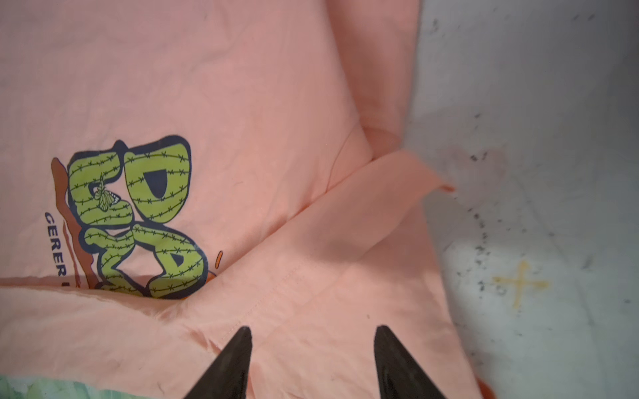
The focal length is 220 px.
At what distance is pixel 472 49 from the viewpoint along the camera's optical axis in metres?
0.121

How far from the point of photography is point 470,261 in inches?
5.29

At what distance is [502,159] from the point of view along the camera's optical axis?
0.124 m

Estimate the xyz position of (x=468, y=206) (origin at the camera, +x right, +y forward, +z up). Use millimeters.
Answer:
(91, 131, 2)

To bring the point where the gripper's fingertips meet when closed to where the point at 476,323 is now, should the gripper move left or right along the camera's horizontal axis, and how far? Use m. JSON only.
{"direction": "right", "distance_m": 0.101}

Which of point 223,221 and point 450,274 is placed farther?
point 223,221

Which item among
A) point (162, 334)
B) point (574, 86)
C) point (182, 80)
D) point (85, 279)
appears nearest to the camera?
point (574, 86)

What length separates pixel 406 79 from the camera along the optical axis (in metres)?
0.131

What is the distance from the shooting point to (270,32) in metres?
0.148

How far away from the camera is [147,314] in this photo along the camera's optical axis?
0.660 feet

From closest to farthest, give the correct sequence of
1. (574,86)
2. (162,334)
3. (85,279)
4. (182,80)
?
(574,86)
(182,80)
(162,334)
(85,279)

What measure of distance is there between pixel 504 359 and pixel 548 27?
0.564 ft

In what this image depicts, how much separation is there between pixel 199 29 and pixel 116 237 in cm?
18.6

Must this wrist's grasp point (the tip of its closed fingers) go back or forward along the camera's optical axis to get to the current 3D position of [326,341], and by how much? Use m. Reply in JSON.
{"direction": "forward", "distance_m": 0.062}

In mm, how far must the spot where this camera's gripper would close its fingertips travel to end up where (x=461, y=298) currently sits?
102

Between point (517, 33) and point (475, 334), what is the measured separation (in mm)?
159

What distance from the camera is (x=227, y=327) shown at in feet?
0.581

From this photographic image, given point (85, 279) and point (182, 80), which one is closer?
point (182, 80)

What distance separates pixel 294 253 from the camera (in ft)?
0.460

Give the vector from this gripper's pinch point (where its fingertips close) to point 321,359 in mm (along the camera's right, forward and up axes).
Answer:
(7, 65, -49)

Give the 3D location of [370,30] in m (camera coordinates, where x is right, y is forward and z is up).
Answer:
(0.034, 0.132, 0.100)

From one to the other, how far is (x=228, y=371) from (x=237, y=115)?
148mm

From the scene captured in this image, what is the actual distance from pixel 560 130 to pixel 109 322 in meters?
0.376

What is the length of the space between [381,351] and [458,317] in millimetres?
87

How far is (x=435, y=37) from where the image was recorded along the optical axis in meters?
0.125

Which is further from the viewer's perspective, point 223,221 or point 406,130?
point 223,221

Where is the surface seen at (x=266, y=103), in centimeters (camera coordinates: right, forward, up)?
(-3.3, 15.5, 6.9)
